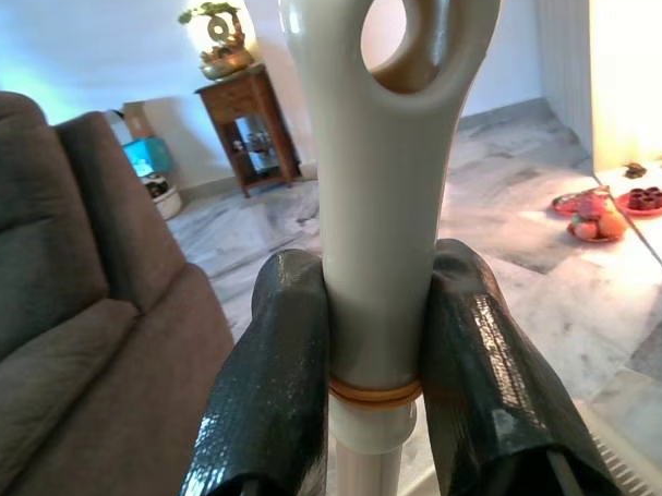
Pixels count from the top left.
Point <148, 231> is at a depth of 92 centimetres.
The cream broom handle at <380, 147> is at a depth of 6 centimetres.
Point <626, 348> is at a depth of 101 centimetres.
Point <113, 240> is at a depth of 86 centimetres.
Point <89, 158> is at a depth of 85 centimetres.
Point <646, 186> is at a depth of 145 centimetres.
